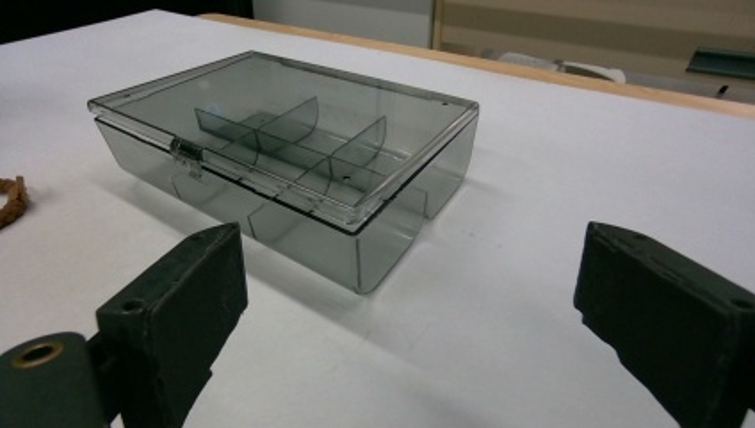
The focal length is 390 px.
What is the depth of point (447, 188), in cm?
21.6
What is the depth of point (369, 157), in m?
0.26
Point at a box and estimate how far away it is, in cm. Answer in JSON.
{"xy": [317, 154], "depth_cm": 26.0}
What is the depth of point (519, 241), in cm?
19.7
